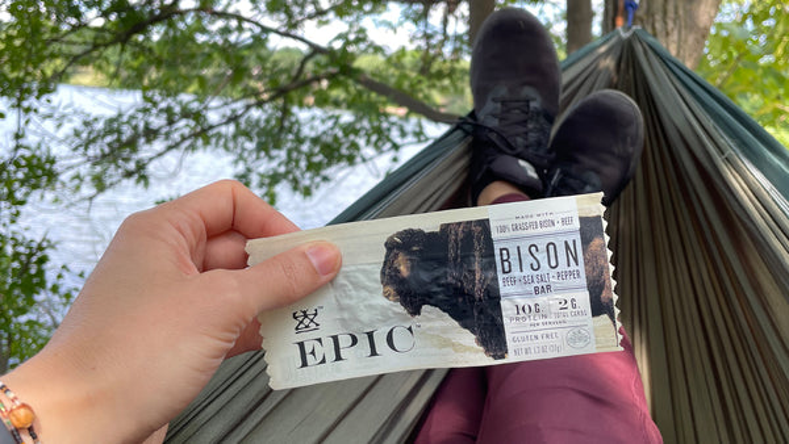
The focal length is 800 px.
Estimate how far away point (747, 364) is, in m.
0.42
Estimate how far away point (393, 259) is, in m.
0.34
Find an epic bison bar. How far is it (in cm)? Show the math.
Pixel: (447, 293)
Opposite edges: (261, 327), (610, 267)
Span in pixels = √((610 − 261)² + (327 − 267)²) = 354 px
Real span ≈ 15.0 cm
Distance = focal length × real span ÷ span in pixels = 800 × 15.0 ÷ 354 = 33.9 cm
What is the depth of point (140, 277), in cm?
31.6
